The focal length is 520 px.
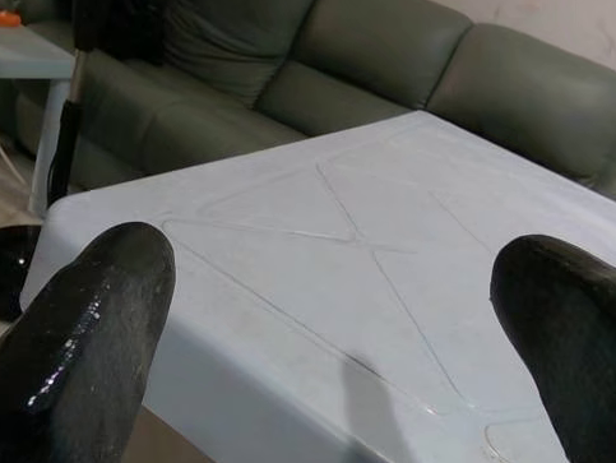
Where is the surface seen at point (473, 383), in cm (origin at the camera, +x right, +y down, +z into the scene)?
(7.0, 6.4, 22.1)

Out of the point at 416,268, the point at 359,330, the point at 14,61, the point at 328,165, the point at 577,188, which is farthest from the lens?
the point at 14,61

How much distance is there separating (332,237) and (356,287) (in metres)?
0.046

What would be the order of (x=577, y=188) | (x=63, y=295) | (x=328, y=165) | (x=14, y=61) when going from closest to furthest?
(x=63, y=295) < (x=328, y=165) < (x=577, y=188) < (x=14, y=61)

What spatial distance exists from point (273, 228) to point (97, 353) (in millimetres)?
205

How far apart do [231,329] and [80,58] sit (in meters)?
0.907

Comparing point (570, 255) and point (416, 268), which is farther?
point (416, 268)

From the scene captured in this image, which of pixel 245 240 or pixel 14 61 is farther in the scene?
pixel 14 61

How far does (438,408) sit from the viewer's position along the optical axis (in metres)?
0.197

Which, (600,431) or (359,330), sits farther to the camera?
(359,330)

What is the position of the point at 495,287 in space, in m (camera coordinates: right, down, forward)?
(0.038, 0.011, 0.105)

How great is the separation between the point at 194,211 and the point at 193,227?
0.016 meters

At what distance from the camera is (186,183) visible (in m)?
0.275

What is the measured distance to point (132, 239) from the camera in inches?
3.61

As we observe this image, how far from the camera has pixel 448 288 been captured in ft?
0.957

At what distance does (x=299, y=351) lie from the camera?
0.635 feet

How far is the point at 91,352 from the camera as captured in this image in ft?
0.212

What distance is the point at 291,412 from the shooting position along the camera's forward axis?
174 millimetres

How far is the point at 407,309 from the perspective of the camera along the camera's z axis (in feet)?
0.830

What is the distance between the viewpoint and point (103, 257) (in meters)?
0.082

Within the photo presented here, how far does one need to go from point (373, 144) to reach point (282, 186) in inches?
8.56

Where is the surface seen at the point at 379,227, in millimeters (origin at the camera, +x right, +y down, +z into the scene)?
(46, -3, 332)

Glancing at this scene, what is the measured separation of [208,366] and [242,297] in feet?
0.112
